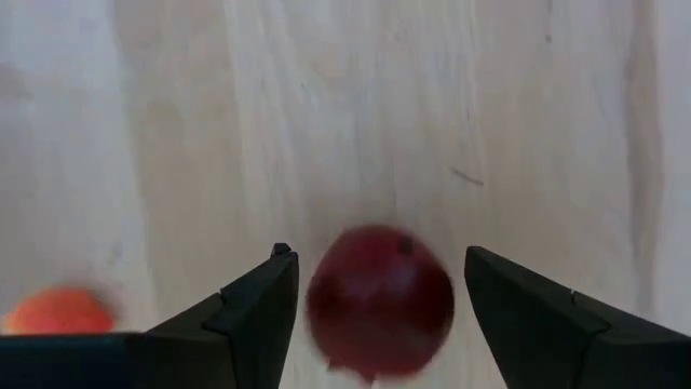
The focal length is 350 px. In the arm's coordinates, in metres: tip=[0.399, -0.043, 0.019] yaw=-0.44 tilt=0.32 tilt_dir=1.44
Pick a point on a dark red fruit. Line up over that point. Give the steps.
Dark red fruit: at (379, 300)
Going straight down, the gripper lands at: (380, 259)
Error right in the image ≈ 0.000 m
Error up in the image ≈ -0.009 m
Image right, in the arm's axes = (cos(yaw), sin(yaw)) = (cos(-0.44), sin(-0.44)) = (0.905, -0.426)
Image up, in the arm's axes = (-sin(yaw), cos(yaw)) = (0.426, 0.905)
Move = error right × image right + error up × image up = 0.000 × (0.905, -0.426) + (-0.009) × (0.426, 0.905) = (-0.004, -0.008) m
Target = tip + move = (0.399, -0.043) + (-0.004, -0.008) = (0.395, -0.051) m
Length of the move = √((-0.004)² + (-0.008)²) = 0.009 m
Lined up already (within 0.02 m)? 0.009 < 0.02, so yes
